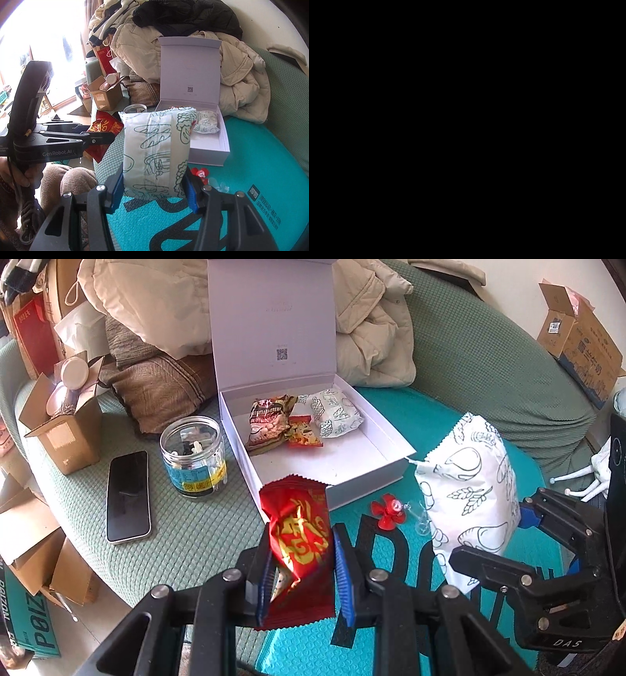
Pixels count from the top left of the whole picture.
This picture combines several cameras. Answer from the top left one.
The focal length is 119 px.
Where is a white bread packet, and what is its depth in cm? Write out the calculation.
Position in the image: (154, 146)
Endpoints: (124, 155), (188, 153)
Span in pixels = √((188 - 124)² + (155 - 153)²) = 64 px
True span ≈ 5.3 cm
Distance from the camera = focal length · true span / span in pixels = 119 · 5.3 / 64 = 9.9 cm
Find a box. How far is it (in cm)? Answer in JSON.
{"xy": [208, 154], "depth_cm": 25.6}
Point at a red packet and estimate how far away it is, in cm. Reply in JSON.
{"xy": [104, 125], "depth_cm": 17.4}
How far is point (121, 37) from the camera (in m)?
0.341
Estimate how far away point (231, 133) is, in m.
0.351
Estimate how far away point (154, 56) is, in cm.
38.7
